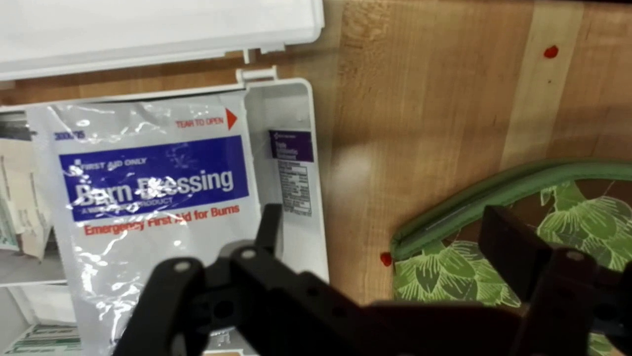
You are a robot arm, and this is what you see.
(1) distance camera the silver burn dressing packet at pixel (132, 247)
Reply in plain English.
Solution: The silver burn dressing packet at pixel (132, 247) appears at a camera distance of 8.1 inches.
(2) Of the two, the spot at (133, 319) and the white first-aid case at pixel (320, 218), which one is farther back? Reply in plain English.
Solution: Between the white first-aid case at pixel (320, 218) and the spot at (133, 319), the one that lies farther from the camera is the white first-aid case at pixel (320, 218).
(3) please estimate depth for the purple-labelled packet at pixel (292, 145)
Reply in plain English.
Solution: The purple-labelled packet at pixel (292, 145) lies at roughly 9.0 inches from the camera.
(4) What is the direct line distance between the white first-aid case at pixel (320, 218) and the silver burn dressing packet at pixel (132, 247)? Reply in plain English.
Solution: Measured in 3D, the distance from the white first-aid case at pixel (320, 218) to the silver burn dressing packet at pixel (132, 247) is 4.5 inches.
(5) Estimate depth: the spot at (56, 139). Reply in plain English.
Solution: The photo places the spot at (56, 139) at a depth of 7.3 inches.
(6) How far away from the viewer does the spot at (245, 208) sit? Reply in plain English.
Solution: From the viewpoint of this photo, the spot at (245, 208) is 8.4 inches away.
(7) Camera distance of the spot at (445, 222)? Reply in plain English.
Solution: The estimated depth of the spot at (445, 222) from the camera is 8.6 inches.
